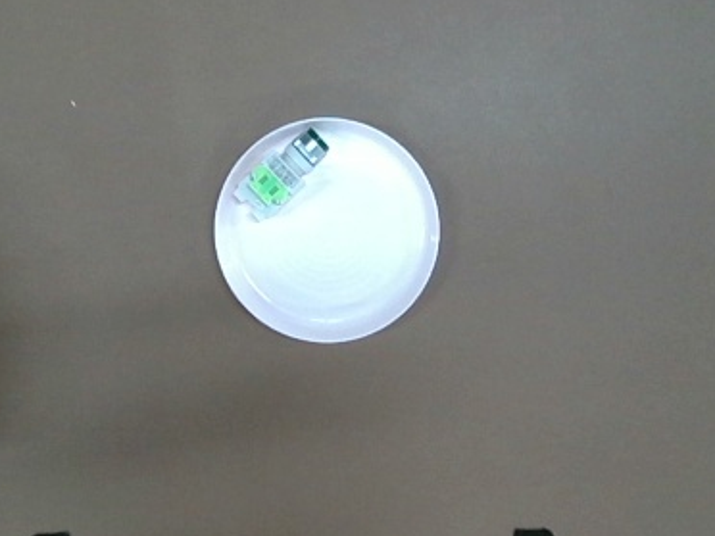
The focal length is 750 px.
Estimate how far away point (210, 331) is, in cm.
64.0
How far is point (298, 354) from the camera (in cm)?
64.1
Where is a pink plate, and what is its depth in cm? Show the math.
Location: (366, 279)
Endpoints: (214, 230), (441, 230)
Size in the image = 441 − 214 = 227 px
Real size ≈ 18.7 cm
Depth = focal length × real size / size in the image = 750 × 18.7 / 227 = 61.8 cm
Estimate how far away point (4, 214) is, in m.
0.630
